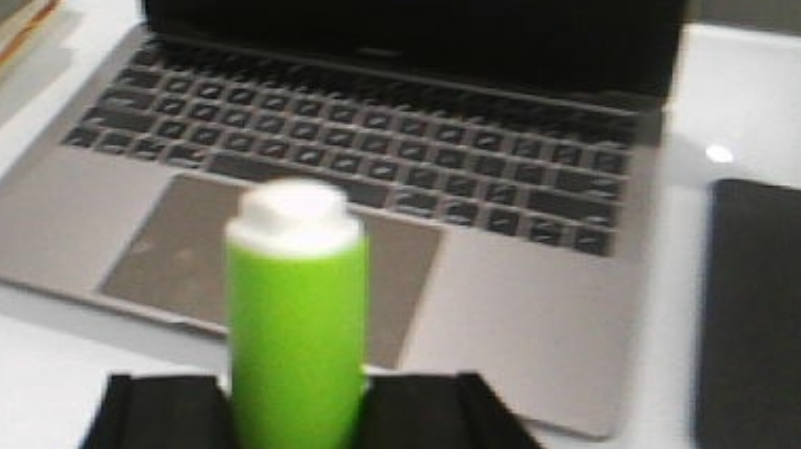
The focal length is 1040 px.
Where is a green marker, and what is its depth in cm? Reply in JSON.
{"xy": [296, 247], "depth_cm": 10.1}
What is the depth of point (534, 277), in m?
0.44
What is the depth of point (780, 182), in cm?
49.2
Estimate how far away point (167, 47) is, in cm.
59.5
